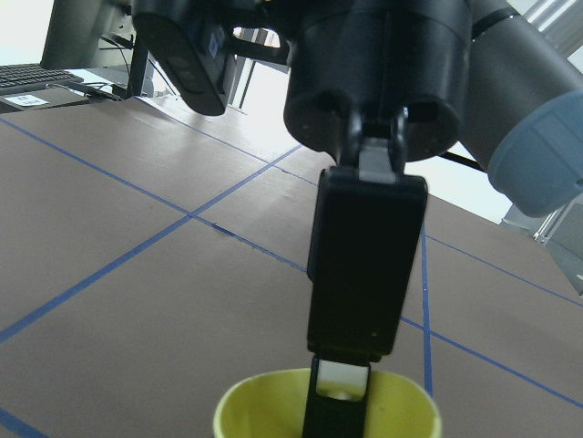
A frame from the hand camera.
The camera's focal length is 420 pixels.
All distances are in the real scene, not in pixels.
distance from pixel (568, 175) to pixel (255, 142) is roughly 976 millimeters
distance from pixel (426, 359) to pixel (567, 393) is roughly 245 millimeters
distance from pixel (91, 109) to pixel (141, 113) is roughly 120 millimeters
